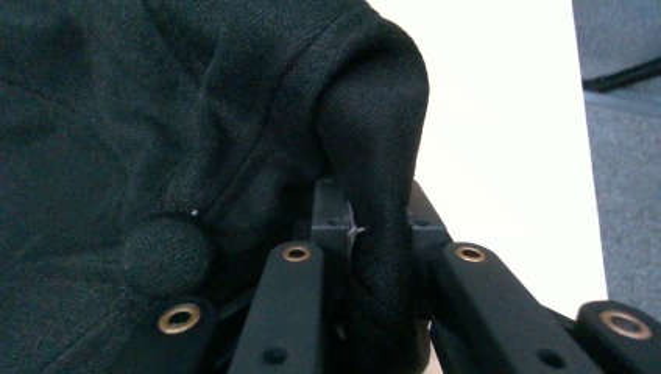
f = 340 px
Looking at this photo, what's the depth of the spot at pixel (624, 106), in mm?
1032 mm.
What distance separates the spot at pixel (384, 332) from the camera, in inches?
3.1 in.
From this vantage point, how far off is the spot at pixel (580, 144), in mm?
232 mm.
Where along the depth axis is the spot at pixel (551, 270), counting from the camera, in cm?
18.9 cm.
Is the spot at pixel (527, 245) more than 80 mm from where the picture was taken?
Yes.
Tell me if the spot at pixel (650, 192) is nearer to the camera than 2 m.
Yes.
